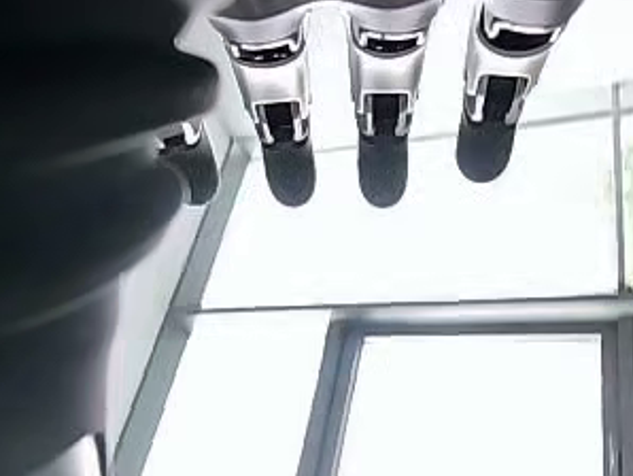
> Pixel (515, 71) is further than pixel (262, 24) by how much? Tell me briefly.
In this image, pixel (515, 71) is behind pixel (262, 24) by roughly 3.9 centimeters.
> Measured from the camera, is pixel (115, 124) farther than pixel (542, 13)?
no
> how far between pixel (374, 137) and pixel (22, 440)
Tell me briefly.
Measured in 3D, the distance from pixel (374, 137) to pixel (22, 440) is 12.3 centimeters.
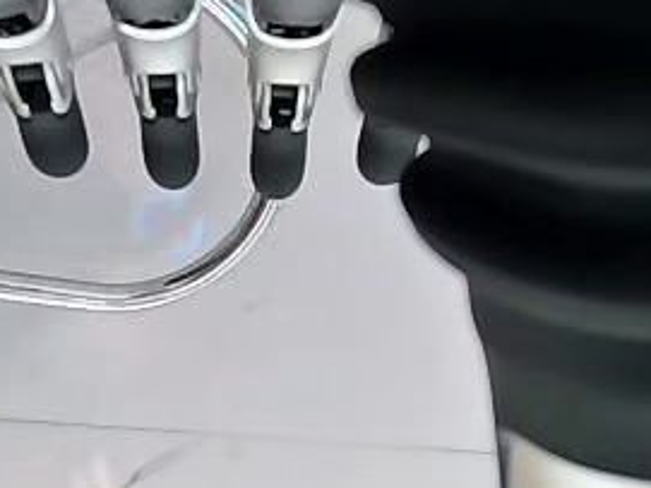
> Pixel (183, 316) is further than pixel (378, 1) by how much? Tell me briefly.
In this image, pixel (183, 316) is behind pixel (378, 1) by roughly 52.2 centimeters.
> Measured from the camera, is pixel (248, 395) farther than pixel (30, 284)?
yes
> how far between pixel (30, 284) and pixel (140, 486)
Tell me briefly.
Measured in 3D, the distance from pixel (30, 284) to pixel (140, 486) is 22.4 centimeters.
